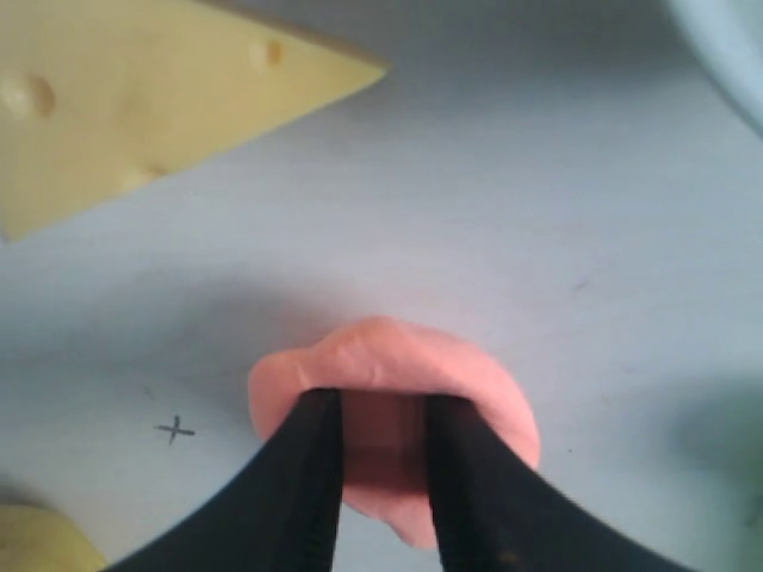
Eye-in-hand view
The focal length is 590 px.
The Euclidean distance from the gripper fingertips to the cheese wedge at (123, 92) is 8cm.
